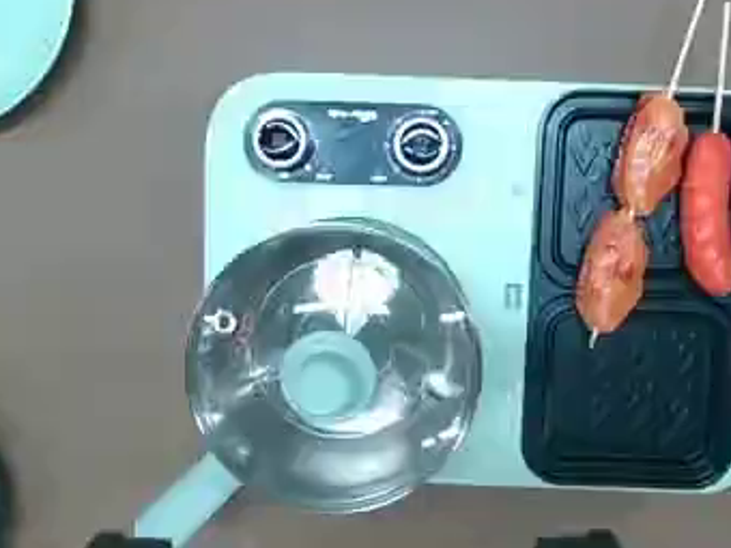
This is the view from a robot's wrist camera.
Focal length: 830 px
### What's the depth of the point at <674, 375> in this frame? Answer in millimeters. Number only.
513

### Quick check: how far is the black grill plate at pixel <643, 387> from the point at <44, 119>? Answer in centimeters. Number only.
43.7

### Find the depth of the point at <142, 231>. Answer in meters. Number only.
0.582

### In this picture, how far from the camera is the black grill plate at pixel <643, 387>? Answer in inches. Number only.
20.3

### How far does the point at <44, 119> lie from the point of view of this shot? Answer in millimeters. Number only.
579

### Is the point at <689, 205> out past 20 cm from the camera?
Yes.

